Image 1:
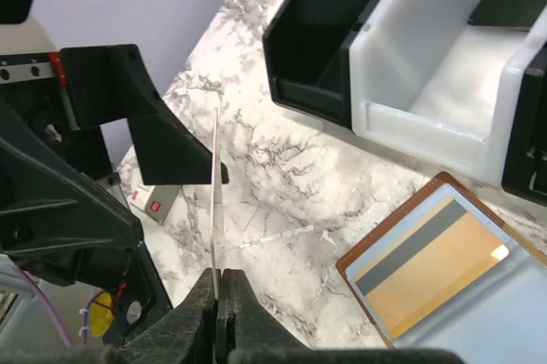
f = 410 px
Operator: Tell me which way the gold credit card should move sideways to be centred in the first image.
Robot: left
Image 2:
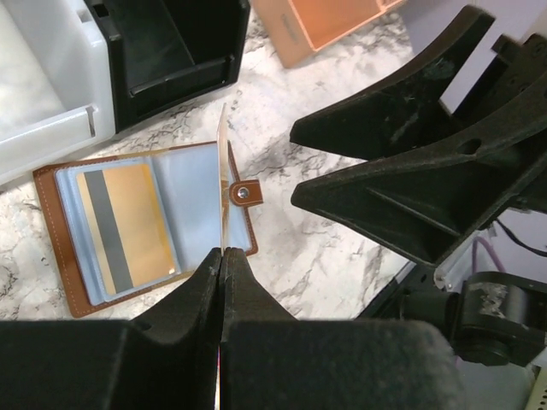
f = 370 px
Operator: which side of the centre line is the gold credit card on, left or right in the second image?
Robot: left
